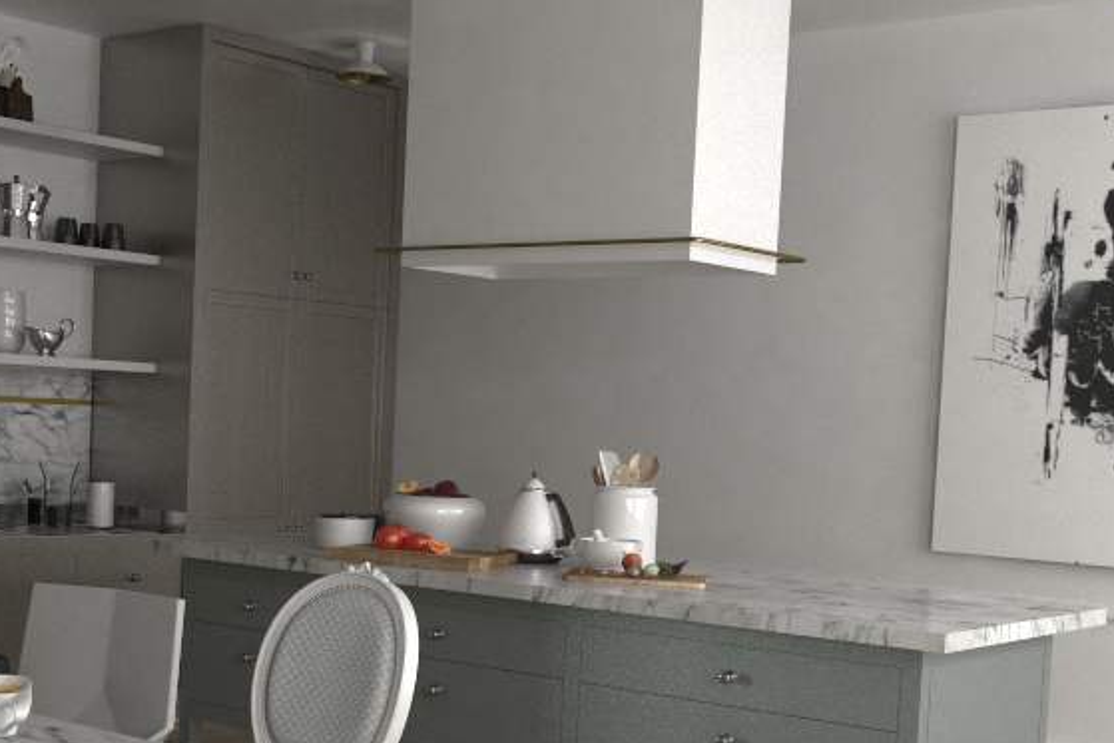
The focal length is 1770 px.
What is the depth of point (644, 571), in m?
4.142
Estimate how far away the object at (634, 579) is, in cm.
420.3
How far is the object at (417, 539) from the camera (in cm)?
442.3
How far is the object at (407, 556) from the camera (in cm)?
443.5
